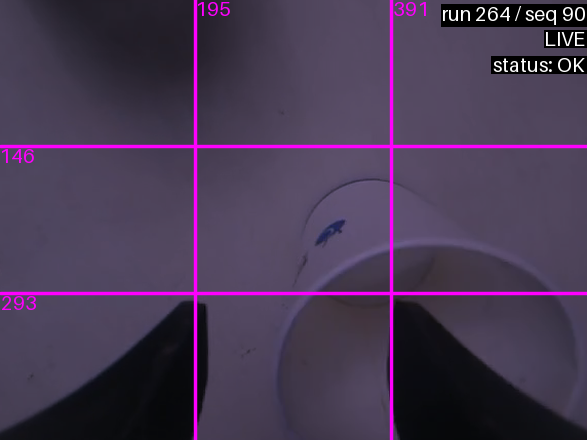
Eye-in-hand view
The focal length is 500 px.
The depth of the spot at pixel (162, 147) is 0.186 meters.
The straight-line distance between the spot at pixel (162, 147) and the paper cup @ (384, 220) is 0.093 meters.
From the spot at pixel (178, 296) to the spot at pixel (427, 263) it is 0.100 meters.
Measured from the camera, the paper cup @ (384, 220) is 0.132 meters away.
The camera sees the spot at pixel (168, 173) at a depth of 0.189 meters.
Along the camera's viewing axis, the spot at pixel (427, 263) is 0.199 meters out.
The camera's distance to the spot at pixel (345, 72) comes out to 0.179 meters.
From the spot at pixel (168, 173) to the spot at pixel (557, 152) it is 0.147 meters.
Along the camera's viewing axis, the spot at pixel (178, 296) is 0.205 meters out.
